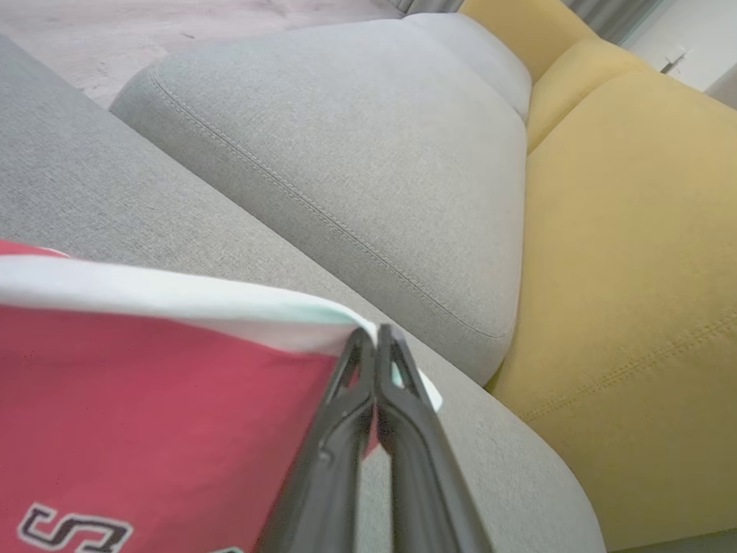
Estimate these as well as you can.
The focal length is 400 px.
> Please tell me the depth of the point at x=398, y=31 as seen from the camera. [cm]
Around 102.0 cm
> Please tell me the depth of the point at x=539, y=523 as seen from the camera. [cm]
Around 28.6 cm
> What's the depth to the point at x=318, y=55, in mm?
Around 636 mm
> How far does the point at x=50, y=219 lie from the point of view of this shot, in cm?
Around 21.5 cm
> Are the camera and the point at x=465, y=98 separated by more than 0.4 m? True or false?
True
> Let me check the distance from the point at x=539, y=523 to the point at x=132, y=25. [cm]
Around 140.3 cm
